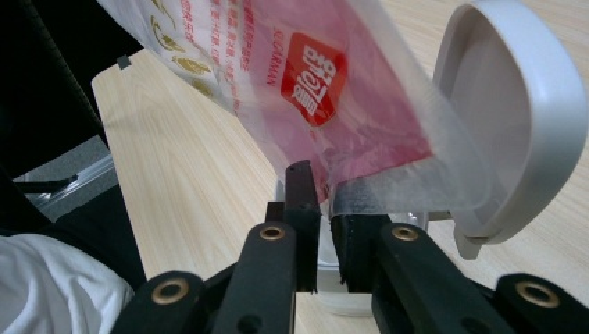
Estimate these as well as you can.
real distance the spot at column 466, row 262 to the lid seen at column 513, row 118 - 154 millimetres
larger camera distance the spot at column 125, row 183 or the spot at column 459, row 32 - the spot at column 125, row 183
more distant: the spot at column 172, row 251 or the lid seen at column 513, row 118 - the spot at column 172, row 251
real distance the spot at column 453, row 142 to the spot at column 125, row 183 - 366 millimetres
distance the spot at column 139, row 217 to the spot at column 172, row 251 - 65 millimetres
